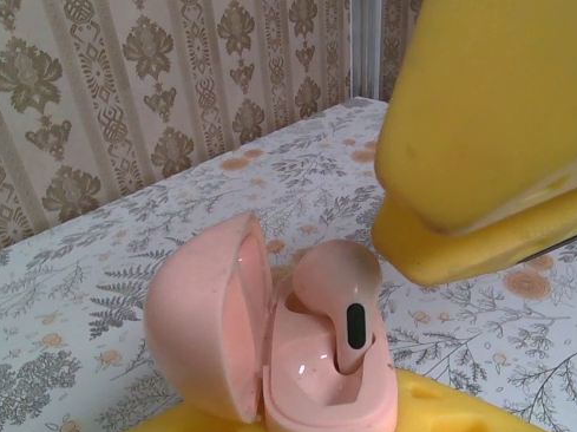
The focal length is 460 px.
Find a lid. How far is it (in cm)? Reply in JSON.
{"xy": [208, 296], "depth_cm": 6.3}
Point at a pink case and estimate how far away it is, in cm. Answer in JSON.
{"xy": [229, 339], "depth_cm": 6.2}
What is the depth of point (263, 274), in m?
0.092
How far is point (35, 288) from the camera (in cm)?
42.7
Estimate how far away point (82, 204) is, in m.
0.546
